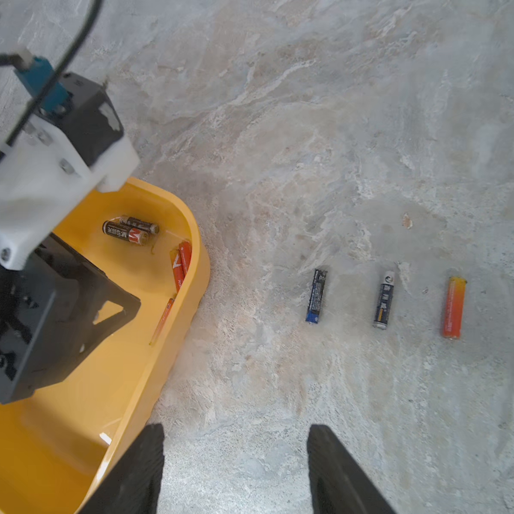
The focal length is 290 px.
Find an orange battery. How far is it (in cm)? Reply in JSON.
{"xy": [451, 330], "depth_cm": 21.0}
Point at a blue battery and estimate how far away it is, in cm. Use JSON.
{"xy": [314, 309], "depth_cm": 23.6}
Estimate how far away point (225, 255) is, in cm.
27.6
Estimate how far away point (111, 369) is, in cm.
27.7
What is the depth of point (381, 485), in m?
0.208
